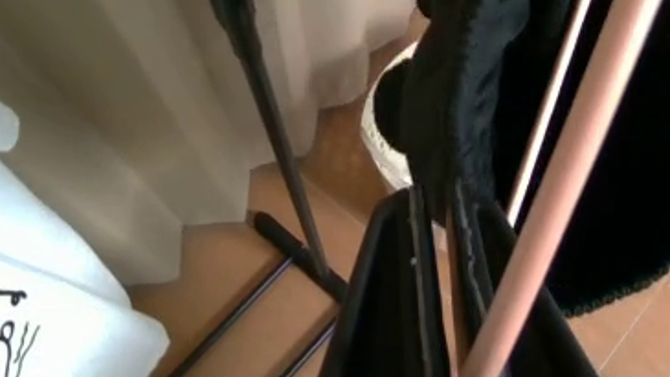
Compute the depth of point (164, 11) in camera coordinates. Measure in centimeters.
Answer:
In this image, the depth of point (164, 11) is roughly 82.9 cm.
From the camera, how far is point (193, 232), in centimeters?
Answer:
Seen from the camera, point (193, 232) lies at a depth of 130.2 cm.
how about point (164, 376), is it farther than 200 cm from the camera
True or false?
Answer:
false
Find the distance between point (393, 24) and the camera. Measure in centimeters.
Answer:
Point (393, 24) lies at roughly 136.9 cm from the camera.
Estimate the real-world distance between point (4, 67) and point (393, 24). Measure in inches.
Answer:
distance from point (4, 67) to point (393, 24) is roughly 32.9 in
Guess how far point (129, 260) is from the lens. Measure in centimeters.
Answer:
In camera coordinates, point (129, 260) has a depth of 105.7 cm.
